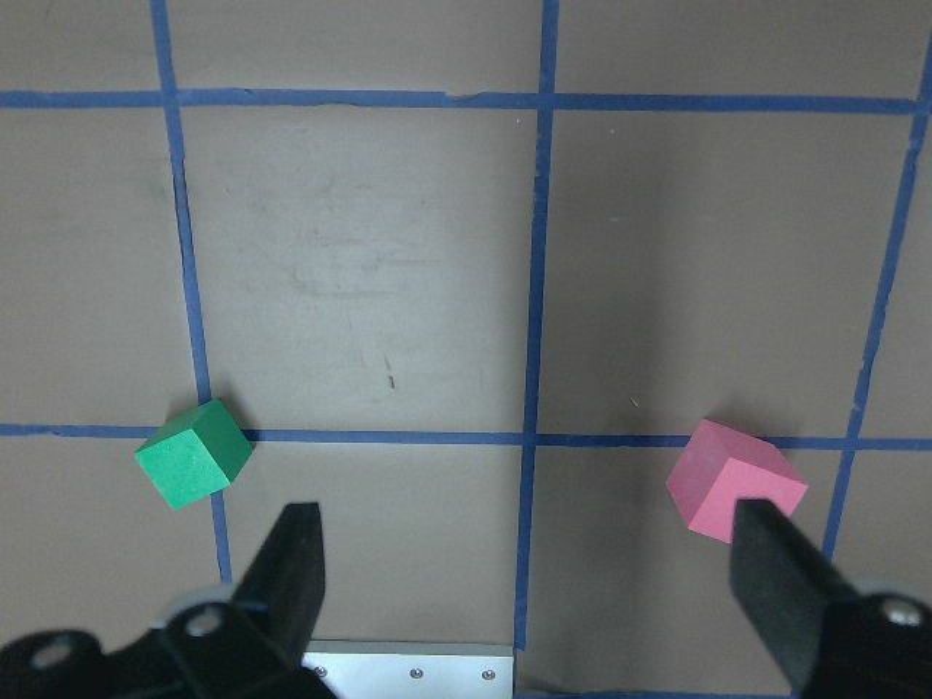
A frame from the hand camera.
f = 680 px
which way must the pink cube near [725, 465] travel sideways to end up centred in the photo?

Left.

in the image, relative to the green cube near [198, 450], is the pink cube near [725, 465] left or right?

Right.

